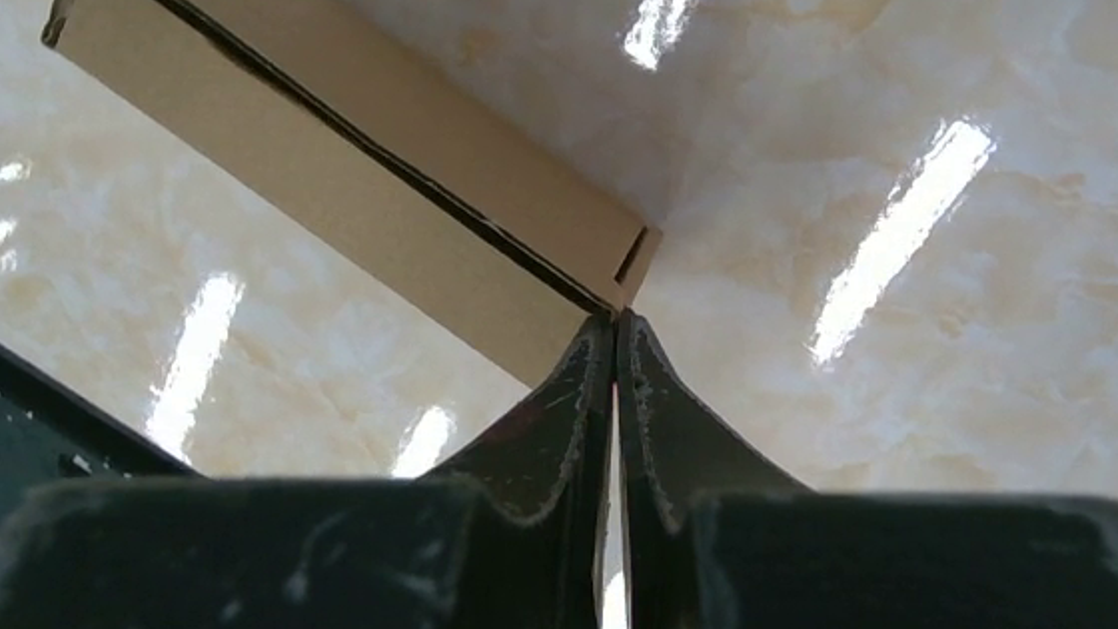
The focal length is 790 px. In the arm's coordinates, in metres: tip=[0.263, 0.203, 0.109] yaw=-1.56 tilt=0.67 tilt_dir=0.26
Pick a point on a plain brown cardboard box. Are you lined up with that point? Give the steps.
Plain brown cardboard box: pixel (246, 60)
Where the gripper would land if it went straight down: (678, 223)
Offset right in the image ≈ -0.076 m
Offset up in the image ≈ 0.050 m
Image right, in the arm's axes = (cos(yaw), sin(yaw)) = (cos(-1.56), sin(-1.56)) = (0.011, -1.000)
Image up, in the arm's axes = (-sin(yaw), cos(yaw)) = (1.000, 0.011)
Move = offset right × image right + offset up × image up = -0.076 × (0.011, -1.000) + 0.050 × (1.000, 0.011) = (0.049, 0.077) m
New position = tip + move = (0.263, 0.203) + (0.049, 0.077) = (0.312, 0.280) m
Distance to move = √(0.049² + 0.077²) = 0.091 m
Lined up (within 0.02 m)? 0.091 ≥ 0.02, so no
